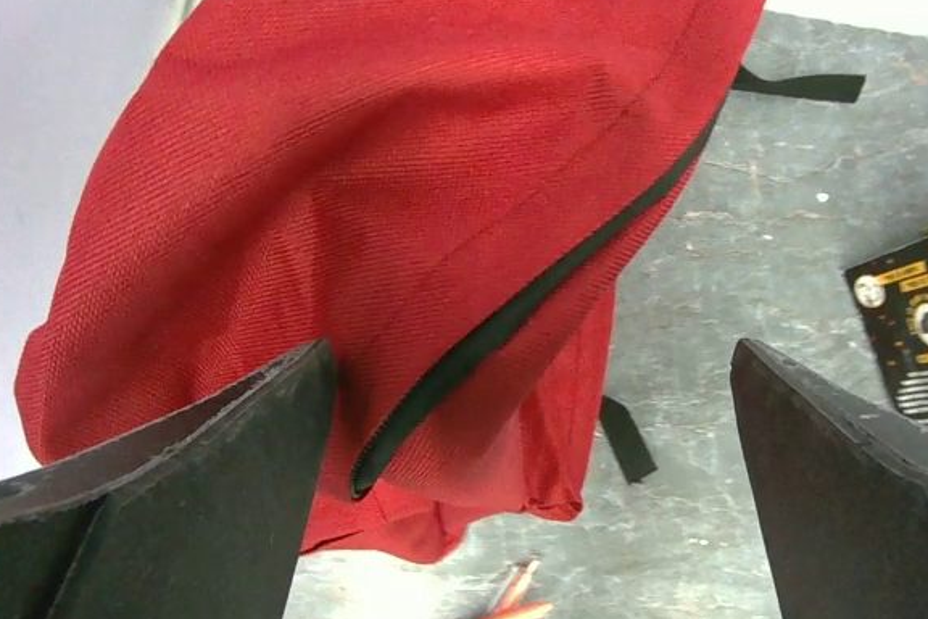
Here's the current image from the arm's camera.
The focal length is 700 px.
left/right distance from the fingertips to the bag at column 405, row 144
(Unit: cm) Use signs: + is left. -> +2.8
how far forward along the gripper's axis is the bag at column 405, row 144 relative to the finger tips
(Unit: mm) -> 38
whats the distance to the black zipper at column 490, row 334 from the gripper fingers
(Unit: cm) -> 1.0
